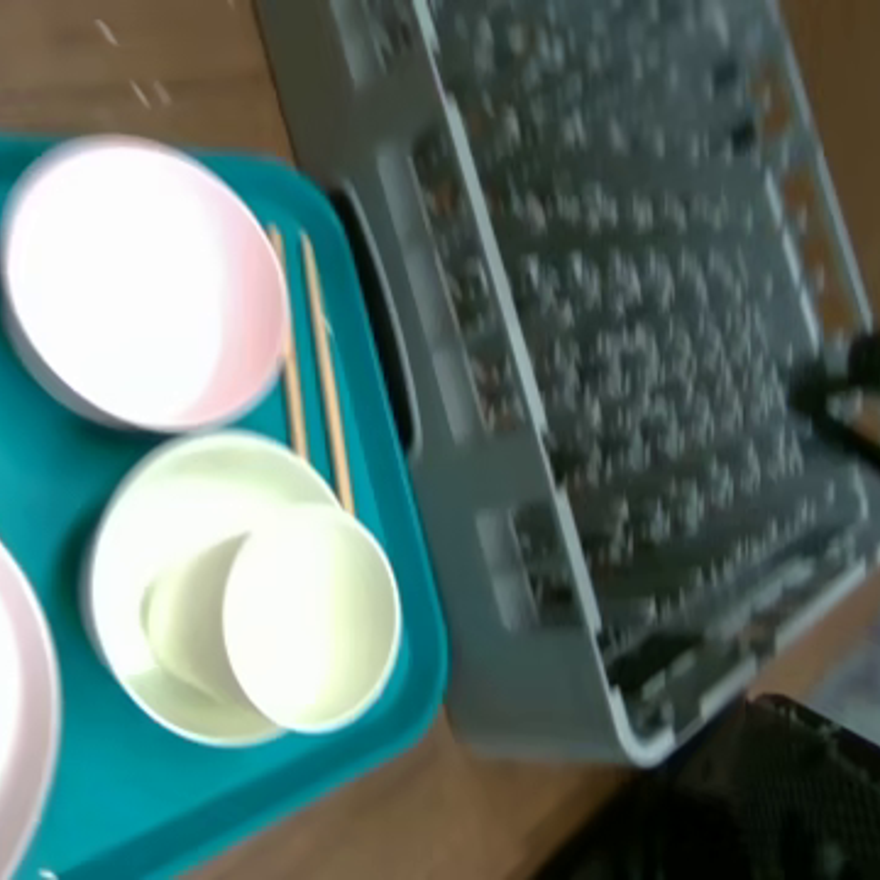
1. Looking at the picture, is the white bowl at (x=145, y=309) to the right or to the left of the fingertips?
left
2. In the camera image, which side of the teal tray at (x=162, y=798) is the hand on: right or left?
right
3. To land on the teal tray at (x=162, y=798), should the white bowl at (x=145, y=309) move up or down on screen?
down
